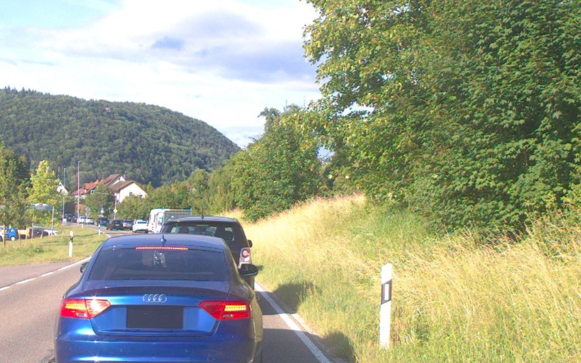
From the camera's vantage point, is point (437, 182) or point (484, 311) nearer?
point (484, 311)

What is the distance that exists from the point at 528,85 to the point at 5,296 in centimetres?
1102

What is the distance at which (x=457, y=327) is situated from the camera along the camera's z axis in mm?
9671

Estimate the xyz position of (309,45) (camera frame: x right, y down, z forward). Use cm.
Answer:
(59, -413, 2638)

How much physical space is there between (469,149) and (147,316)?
13.8m

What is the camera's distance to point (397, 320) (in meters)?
10.7

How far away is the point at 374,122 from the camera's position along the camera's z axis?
78.2ft

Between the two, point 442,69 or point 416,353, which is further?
point 442,69

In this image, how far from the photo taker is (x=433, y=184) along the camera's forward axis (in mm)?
20319

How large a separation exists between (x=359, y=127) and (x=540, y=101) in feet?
24.9

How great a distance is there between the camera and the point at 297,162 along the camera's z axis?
5708cm

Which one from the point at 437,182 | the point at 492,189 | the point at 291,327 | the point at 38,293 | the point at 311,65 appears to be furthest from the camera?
the point at 311,65

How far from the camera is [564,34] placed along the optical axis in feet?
53.6

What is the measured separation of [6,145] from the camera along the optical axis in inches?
2214

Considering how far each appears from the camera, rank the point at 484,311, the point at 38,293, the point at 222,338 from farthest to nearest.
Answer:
the point at 38,293 > the point at 484,311 > the point at 222,338

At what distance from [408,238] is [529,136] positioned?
5073mm

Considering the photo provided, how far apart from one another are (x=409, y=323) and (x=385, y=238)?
43.6ft

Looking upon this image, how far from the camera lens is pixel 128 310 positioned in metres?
6.21

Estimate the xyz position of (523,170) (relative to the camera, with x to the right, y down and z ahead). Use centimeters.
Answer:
(498, -21, 1791)

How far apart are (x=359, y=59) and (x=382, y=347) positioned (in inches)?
593

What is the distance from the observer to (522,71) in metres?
16.5

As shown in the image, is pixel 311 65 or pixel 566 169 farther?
pixel 311 65

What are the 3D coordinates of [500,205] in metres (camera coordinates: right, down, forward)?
(4.53, 0.51, 18.01)
